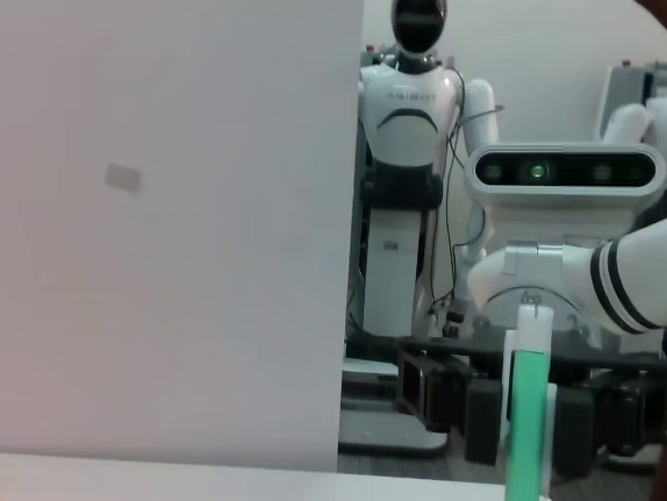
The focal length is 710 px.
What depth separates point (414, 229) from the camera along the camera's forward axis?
2.364 m

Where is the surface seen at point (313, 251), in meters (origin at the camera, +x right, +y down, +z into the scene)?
(-0.018, 0.001, 0.637)

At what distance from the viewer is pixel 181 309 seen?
0.645 meters

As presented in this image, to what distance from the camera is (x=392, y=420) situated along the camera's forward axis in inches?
90.69

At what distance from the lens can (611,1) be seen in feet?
7.986

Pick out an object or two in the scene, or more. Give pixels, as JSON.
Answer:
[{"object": "glue stick", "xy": [528, 417]}]

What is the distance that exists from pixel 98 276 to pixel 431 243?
1821mm

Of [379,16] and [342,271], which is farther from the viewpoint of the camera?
[379,16]

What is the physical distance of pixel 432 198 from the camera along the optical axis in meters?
2.238

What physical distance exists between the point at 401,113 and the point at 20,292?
63.16 inches

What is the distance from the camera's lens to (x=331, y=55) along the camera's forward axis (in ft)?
1.996

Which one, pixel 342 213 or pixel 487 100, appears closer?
pixel 342 213

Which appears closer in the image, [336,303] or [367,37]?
[336,303]

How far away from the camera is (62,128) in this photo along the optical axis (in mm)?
615

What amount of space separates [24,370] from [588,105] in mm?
2280

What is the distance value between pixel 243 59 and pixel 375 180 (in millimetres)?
1639

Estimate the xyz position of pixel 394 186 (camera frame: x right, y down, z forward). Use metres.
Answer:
(0.192, -0.201, 2.225)

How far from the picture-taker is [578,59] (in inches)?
97.27
